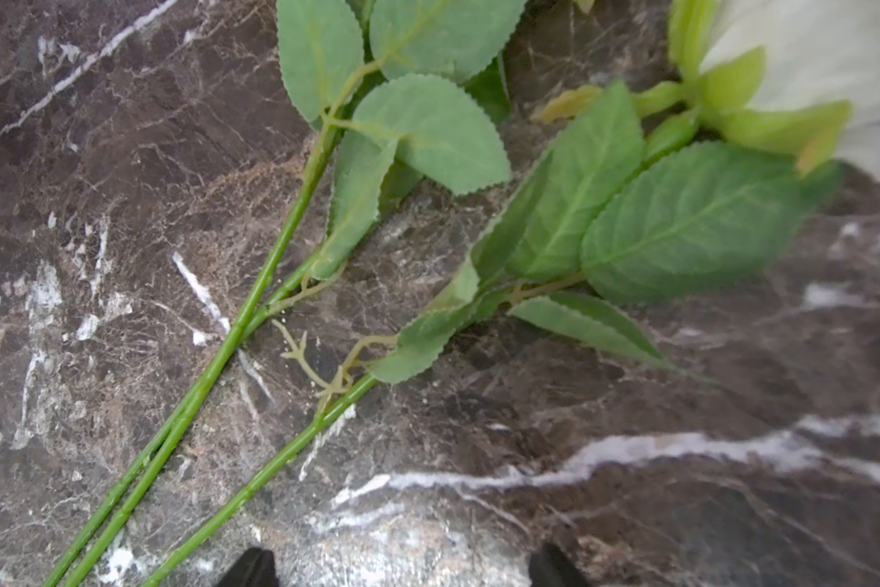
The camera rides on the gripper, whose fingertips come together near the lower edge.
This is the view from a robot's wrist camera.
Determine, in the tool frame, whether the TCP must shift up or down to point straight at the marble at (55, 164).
up
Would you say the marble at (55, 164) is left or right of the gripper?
left
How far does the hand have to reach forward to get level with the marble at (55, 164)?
19.4 centimeters
